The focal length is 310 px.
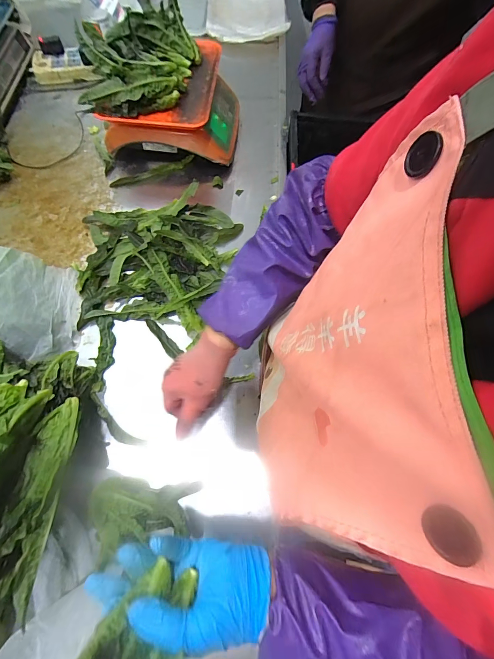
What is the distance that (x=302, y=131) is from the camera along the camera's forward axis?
764mm

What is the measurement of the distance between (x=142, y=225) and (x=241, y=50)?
66.3cm

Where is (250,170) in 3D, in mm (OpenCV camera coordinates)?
(6, -375, 728)

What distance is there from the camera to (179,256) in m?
0.58

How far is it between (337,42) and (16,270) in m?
0.81

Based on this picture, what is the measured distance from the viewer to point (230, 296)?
0.38 m

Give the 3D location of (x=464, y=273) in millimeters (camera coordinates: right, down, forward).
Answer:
(102, -27, 151)

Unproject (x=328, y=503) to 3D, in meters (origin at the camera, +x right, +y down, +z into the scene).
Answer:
(0.056, 0.120, 0.216)

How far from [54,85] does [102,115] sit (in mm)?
343

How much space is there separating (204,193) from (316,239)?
0.45 m

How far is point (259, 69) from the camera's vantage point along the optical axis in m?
0.99

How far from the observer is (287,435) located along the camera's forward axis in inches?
11.01

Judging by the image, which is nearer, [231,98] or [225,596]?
[225,596]

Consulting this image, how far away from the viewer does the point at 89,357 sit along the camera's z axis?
0.54 metres

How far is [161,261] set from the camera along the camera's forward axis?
555 mm

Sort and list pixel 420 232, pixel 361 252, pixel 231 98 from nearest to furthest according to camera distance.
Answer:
pixel 420 232
pixel 361 252
pixel 231 98

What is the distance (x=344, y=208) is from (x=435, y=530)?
280mm

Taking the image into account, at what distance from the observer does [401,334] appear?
0.17 meters

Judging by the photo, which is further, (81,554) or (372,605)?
(81,554)

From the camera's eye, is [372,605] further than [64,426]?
No

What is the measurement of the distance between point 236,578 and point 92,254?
0.59 meters

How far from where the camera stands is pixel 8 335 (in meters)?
0.47

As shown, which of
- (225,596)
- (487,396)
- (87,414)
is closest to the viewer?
(487,396)
